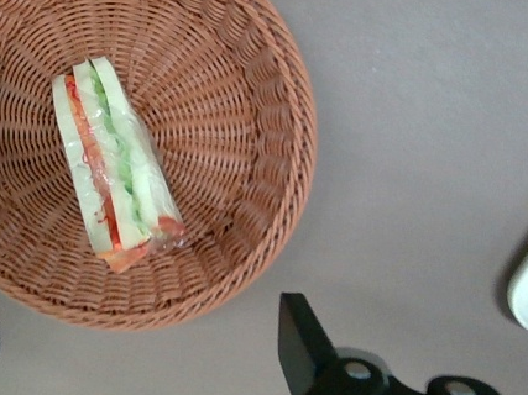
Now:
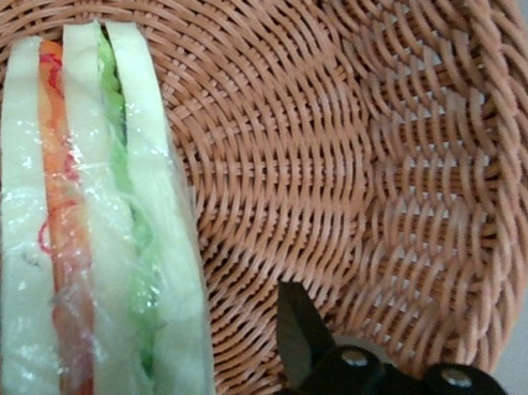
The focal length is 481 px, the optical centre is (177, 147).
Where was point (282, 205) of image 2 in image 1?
[206, 125]
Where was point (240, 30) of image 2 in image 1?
[160, 42]
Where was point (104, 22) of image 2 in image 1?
[90, 59]
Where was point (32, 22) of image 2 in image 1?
[59, 65]
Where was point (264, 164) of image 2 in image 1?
[190, 107]
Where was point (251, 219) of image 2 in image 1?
[193, 136]
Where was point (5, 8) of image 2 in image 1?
[44, 62]
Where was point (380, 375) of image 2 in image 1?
on the gripper
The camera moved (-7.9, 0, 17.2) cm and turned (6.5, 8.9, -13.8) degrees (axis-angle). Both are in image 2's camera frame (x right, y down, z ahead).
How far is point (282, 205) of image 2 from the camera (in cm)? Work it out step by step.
Match in image 1: (206, 125)
Lens distortion: small
Corrected for the turn = (206, 125) rotated by (-6.5, -8.9, 13.8) degrees = (130, 178)
Shift in x = 130 - 282 = -152 px
Pixels from centre = 130 - 177 = -47 px
Depth = (focal length * move right - pixels from centre * move ahead) / shift = (481 * (-7.9) - (-47) * 17.2) / (-152) = (-3799.9 - (-808.4)) / (-152) = -2991.5 / (-152) = 19.7 cm
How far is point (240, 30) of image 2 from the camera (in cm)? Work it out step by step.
Match in image 1: (160, 42)
Lens distortion: small
Corrected for the turn = (160, 42) rotated by (-6.5, -8.9, 13.8) degrees = (105, 87)
Shift in x = 105 - 240 = -135 px
Pixels from centre = 105 - 177 = -72 px
Depth = (focal length * move right - pixels from centre * move ahead) / shift = (481 * (-7.9) - (-72) * 17.2) / (-135) = (-3799.9 - (-1238.4)) / (-135) = -2561.5 / (-135) = 19.0 cm
